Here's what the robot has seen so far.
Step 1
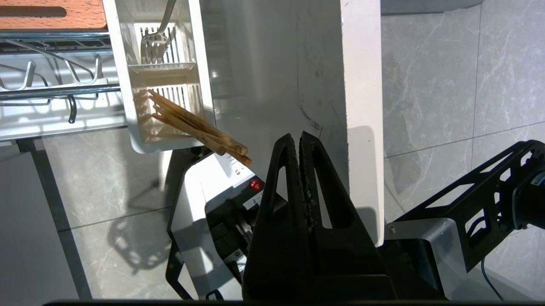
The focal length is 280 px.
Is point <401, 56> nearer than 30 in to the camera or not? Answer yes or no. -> No
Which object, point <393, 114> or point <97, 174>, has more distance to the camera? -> Point <393, 114>
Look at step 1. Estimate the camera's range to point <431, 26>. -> About 43.4 in
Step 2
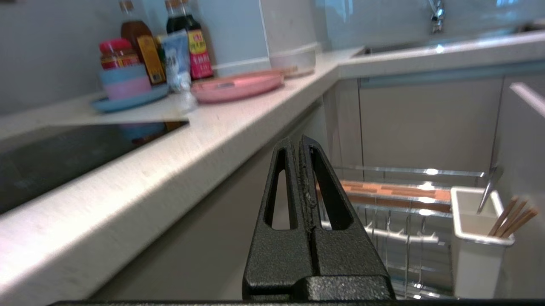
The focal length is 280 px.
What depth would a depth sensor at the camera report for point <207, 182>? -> About 11.5 in
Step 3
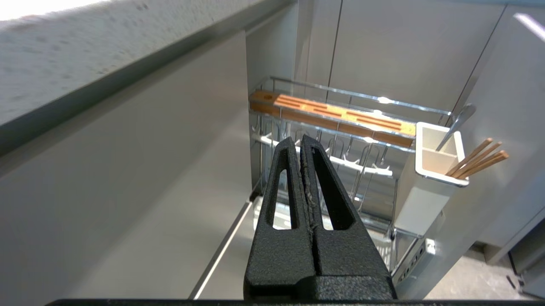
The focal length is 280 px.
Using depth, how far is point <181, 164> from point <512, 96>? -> About 19.2 in
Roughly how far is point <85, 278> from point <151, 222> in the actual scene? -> About 3.1 in
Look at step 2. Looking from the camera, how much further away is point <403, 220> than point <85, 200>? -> About 16.4 in
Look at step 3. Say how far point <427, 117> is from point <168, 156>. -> About 26.3 in
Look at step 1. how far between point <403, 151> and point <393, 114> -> About 7.7 in
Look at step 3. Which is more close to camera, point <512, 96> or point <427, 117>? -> Point <512, 96>
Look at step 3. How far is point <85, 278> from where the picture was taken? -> About 9.2 in
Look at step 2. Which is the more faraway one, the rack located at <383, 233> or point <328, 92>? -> Point <328, 92>
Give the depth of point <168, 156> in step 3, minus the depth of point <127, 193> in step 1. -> -20.7 in
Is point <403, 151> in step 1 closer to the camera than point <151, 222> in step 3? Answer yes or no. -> No
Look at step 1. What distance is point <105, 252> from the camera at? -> About 33.4 in
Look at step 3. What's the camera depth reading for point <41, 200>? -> About 7.1 in
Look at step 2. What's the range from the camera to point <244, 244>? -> About 15.9 in
